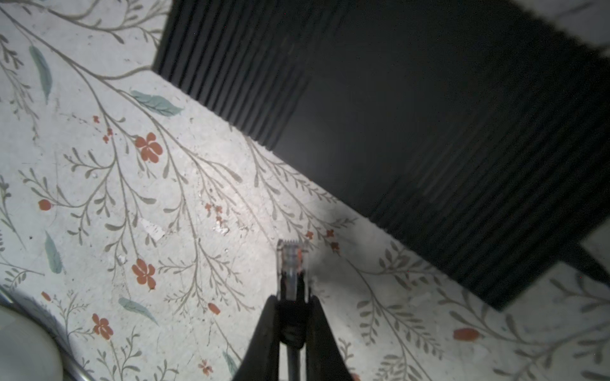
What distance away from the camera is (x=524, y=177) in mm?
59

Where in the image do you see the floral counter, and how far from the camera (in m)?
(148,204), 0.120 m

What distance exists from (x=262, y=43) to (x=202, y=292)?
0.410 ft

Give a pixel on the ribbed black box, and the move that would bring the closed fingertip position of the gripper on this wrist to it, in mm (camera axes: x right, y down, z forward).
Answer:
[396, 115], offset (31, -70, -31)

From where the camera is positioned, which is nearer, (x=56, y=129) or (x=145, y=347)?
(x=56, y=129)

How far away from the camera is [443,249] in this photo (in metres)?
0.07

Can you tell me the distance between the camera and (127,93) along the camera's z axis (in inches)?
4.28

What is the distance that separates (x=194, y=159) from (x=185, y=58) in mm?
48

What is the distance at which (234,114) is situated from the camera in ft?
0.24

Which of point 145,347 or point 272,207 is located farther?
point 145,347

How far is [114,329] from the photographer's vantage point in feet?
0.49

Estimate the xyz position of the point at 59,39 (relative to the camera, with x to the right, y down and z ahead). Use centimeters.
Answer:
(-12.1, -7.1, 11.0)

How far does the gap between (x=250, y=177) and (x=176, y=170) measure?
41 mm

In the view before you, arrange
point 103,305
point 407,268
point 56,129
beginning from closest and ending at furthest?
point 407,268 → point 56,129 → point 103,305

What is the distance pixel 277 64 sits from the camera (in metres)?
0.07

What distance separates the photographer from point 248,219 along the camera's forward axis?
0.360 ft

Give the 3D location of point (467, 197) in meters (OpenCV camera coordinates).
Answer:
(0.051, 0.003, 0.063)

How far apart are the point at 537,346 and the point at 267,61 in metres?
0.16

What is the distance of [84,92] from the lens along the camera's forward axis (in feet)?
0.37
